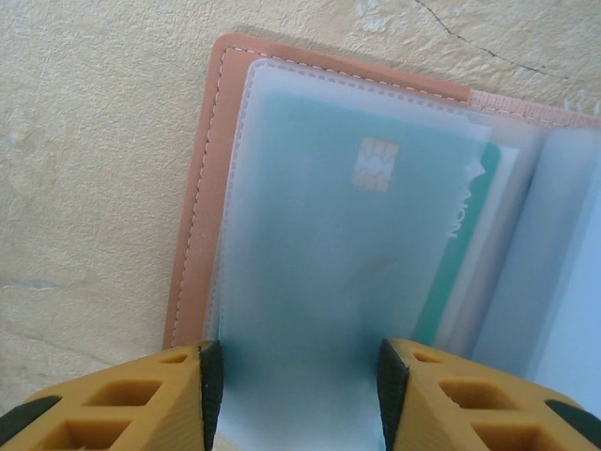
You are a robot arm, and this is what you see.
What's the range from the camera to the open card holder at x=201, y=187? 9.6 cm
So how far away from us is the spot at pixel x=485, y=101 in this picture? 8.4 cm
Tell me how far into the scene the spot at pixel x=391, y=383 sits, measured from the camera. 8.3 cm
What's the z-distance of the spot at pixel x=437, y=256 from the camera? 8.7 cm
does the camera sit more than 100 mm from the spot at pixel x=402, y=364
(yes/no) no
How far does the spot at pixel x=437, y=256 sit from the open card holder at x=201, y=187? 6.1 cm
